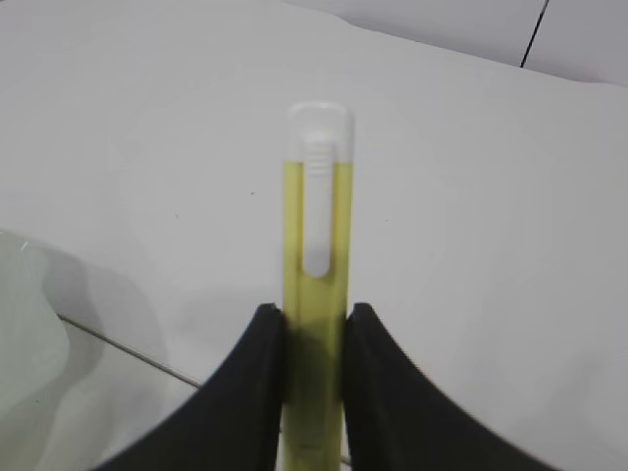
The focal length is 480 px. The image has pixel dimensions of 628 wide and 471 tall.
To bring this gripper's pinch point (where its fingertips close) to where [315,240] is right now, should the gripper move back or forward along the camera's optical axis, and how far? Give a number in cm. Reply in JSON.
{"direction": "back", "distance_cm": 1.9}

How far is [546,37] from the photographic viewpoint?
0.649 meters

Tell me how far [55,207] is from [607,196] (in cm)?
48.7

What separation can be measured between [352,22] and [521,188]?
1.400ft

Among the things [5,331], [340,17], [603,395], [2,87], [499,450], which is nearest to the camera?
[499,450]

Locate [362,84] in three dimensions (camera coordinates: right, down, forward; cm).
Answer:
(5.6, -16.1, 58.7)

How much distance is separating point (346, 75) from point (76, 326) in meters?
0.430

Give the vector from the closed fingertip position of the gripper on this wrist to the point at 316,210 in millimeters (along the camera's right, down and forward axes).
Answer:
(1, -27, -21)

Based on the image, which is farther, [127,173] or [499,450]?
[127,173]

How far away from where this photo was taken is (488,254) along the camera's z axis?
1.268 ft

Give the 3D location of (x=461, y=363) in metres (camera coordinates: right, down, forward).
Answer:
(0.093, 0.094, 0.309)

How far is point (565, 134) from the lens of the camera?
537 mm

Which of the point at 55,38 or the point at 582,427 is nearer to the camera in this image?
the point at 582,427

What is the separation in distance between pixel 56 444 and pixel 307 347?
0.713 ft

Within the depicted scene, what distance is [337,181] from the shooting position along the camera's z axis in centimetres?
10.0

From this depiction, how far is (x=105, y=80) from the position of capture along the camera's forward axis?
54.1 cm

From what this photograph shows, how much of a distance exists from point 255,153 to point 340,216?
0.370 m

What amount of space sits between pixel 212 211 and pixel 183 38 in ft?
1.147

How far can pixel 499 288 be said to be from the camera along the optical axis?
36.0cm

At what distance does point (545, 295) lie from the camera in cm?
35.9

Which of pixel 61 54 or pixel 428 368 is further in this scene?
pixel 61 54

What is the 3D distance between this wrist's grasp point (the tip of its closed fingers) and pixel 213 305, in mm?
219

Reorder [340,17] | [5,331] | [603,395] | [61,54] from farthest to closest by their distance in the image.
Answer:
[340,17]
[61,54]
[603,395]
[5,331]

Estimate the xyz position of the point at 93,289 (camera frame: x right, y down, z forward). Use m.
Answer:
(-0.151, 0.050, 0.329)

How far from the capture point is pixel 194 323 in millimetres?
316

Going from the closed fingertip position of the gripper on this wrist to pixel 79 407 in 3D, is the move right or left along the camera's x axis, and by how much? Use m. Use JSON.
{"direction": "left", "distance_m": 0.130}

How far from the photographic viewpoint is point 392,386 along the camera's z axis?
0.081 m
